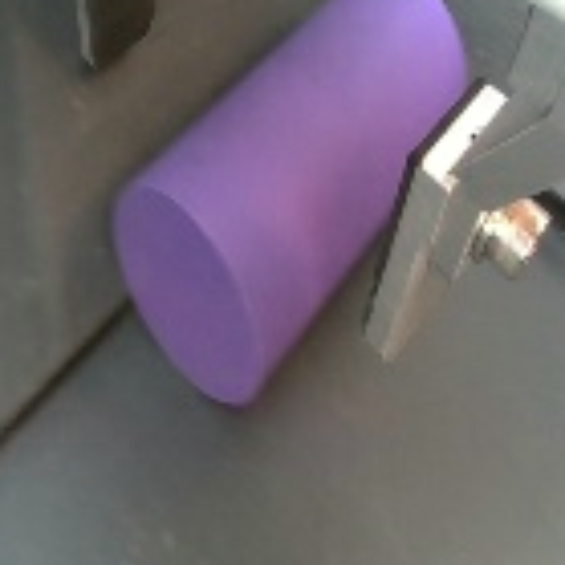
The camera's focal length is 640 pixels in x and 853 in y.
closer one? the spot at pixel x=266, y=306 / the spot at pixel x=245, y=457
the spot at pixel x=266, y=306
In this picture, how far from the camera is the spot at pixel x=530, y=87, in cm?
about 10.5 cm
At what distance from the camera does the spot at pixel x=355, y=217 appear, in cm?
about 16.8 cm
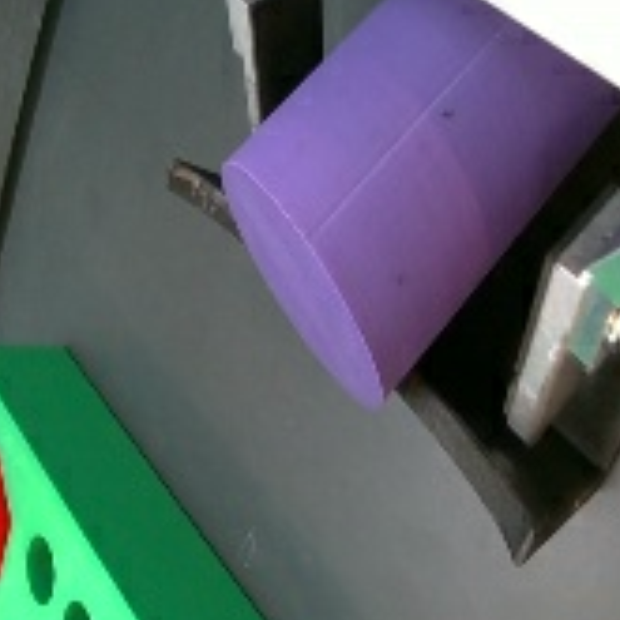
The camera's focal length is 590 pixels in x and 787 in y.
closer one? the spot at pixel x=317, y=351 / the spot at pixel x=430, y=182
the spot at pixel x=430, y=182
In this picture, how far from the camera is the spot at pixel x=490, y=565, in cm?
about 18.4 cm
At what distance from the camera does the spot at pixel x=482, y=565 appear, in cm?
about 18.5 cm
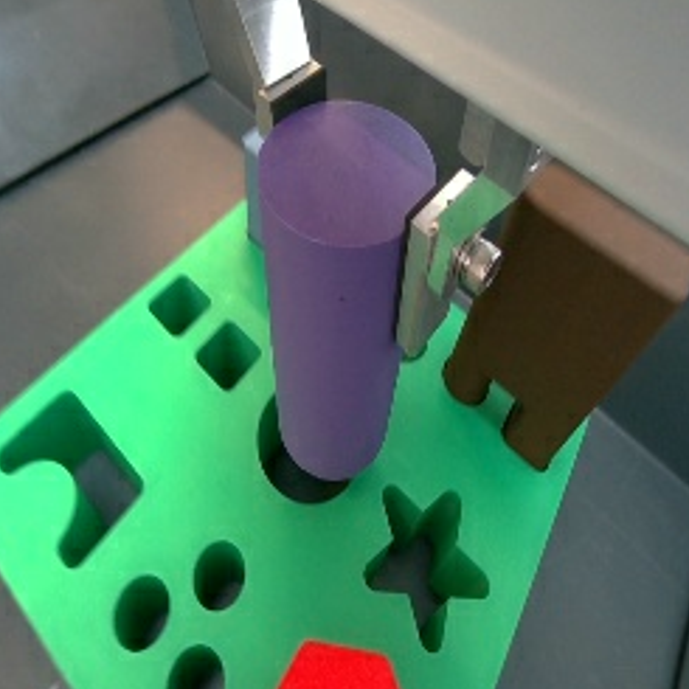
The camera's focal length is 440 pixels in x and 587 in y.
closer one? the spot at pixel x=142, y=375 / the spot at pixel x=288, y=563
the spot at pixel x=288, y=563
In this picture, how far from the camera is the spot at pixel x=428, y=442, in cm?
about 22.7 cm
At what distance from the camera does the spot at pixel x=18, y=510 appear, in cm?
about 18.6 cm
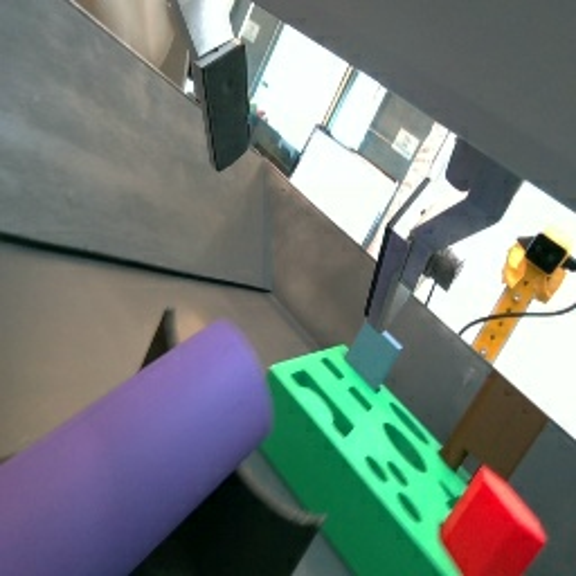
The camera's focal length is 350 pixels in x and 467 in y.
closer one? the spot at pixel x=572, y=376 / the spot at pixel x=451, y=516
the spot at pixel x=451, y=516
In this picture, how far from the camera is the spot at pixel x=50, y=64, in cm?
about 33.7 cm
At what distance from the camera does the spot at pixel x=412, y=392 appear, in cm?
about 53.5 cm
